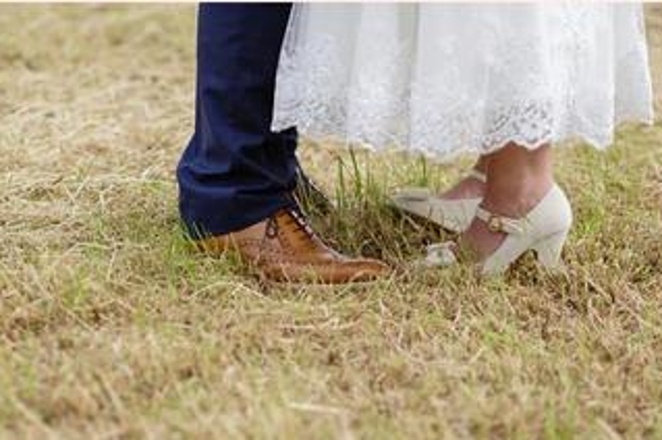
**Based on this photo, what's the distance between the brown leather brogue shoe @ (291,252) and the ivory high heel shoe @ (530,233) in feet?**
1 ft

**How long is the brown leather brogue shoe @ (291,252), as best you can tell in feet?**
1 ft

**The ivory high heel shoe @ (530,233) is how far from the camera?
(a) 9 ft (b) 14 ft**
a

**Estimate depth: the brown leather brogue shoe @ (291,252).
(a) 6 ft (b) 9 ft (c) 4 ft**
b

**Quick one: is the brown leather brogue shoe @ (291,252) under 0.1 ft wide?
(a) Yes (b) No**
b

